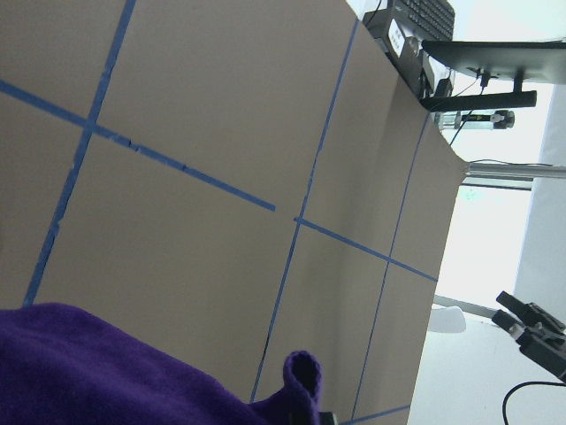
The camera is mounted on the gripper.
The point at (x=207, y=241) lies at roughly 58.1 centimeters from the camera.
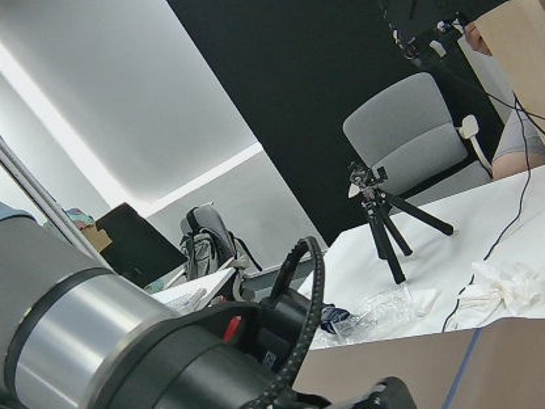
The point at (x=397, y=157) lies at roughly 265.8 centimeters from the camera.
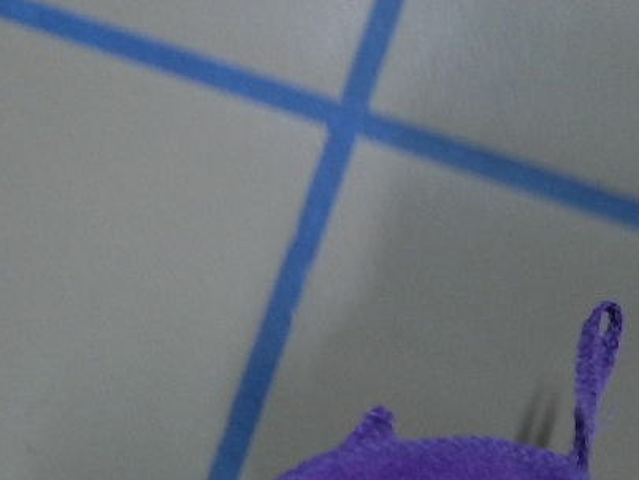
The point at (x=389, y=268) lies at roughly 29.9 centimeters from the camera.
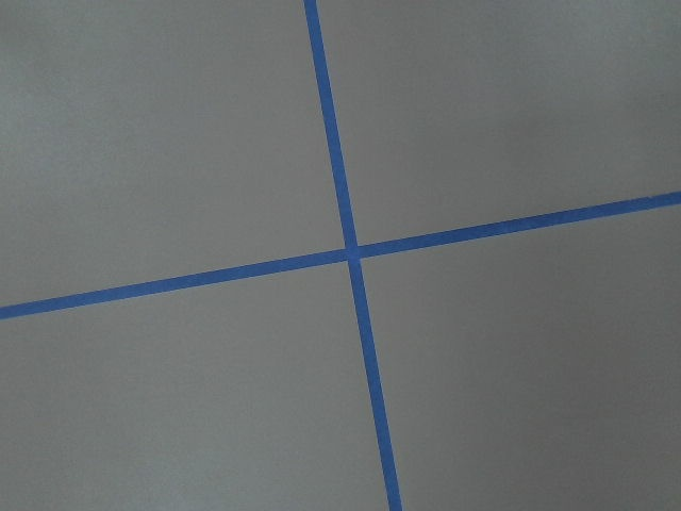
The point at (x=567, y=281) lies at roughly 38.2 centimeters from the camera.
